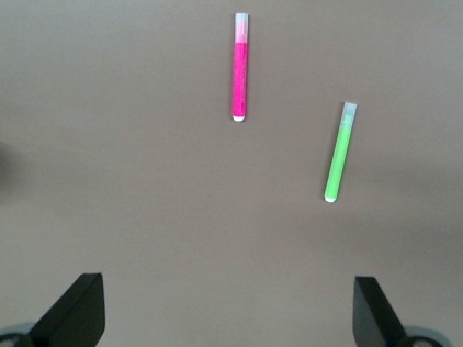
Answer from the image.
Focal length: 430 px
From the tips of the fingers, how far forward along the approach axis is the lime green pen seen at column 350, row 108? Looks like 377 millimetres.
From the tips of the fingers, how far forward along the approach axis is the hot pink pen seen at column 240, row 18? Looks like 372 millimetres.
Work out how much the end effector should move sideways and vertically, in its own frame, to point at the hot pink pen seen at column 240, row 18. It's 11 millimetres left and 156 millimetres up in the gripper's frame.
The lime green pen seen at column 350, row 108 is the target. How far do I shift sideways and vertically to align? Shift 126 millimetres right and 47 millimetres up.
